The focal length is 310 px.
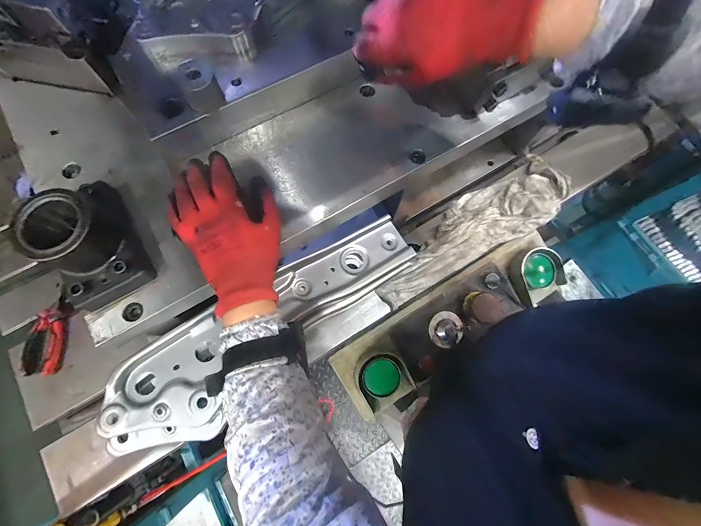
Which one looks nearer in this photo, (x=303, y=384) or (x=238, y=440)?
(x=238, y=440)

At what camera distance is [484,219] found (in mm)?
620

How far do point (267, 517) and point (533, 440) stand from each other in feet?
0.631

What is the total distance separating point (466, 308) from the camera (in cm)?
61.8

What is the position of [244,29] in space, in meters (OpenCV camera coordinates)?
(-0.125, -0.275, 0.365)

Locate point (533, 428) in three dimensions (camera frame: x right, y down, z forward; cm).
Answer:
(11.3, 10.2, 19.0)

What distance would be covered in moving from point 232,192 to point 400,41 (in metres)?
0.206

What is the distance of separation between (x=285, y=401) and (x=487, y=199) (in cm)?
56.5

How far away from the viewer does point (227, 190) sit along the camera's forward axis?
0.320 meters

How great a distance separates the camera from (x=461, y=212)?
2.043 feet

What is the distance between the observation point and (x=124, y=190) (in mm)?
372

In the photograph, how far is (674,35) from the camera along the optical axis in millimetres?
207

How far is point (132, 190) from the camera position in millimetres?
371

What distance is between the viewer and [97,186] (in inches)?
13.63

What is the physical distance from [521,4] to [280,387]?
1.161 ft

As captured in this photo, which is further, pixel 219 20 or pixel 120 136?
pixel 120 136

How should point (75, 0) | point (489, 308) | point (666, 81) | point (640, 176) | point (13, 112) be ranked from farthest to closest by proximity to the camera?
point (640, 176), point (489, 308), point (13, 112), point (75, 0), point (666, 81)

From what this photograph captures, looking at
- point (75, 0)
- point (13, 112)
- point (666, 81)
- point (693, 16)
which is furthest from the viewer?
point (13, 112)

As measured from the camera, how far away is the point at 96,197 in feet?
1.100

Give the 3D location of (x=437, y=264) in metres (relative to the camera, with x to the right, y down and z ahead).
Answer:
(0.168, 0.004, 0.596)

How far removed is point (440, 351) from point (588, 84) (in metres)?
0.471

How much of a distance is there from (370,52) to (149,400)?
1.480ft
